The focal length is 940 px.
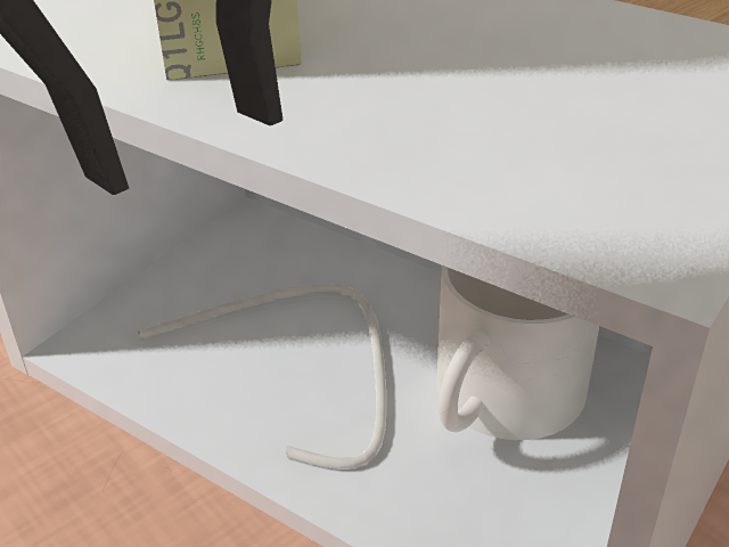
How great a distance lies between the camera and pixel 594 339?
0.509 m

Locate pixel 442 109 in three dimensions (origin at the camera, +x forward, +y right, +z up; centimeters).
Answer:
(39.2, 3.2, 6.8)

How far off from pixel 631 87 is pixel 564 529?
0.224 meters

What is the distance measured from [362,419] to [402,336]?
0.247ft

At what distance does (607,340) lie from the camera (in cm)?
59.3

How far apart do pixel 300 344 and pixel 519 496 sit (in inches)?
6.77

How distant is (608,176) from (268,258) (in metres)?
0.355

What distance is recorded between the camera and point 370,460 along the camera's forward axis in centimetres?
51.6

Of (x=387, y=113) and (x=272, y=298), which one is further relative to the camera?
(x=272, y=298)

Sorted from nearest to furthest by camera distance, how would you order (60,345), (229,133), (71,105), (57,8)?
(71,105) → (229,133) → (57,8) → (60,345)

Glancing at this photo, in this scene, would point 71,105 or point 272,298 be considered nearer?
point 71,105

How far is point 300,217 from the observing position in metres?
0.705

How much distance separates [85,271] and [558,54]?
339 mm

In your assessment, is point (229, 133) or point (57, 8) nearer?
point (229, 133)

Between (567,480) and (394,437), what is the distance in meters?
0.097

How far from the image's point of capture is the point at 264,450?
1.727 feet

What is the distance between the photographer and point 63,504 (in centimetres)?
51.8

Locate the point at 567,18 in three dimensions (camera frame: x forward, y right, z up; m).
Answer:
(0.462, 0.100, 0.125)

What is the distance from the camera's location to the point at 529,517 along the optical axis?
48.7 centimetres

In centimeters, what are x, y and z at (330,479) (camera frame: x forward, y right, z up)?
(51.0, -1.8, -11.1)

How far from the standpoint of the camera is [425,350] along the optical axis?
58.9 cm

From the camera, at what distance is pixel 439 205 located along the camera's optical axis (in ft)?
1.103

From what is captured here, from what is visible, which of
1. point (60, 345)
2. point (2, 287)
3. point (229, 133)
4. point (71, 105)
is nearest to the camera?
point (71, 105)
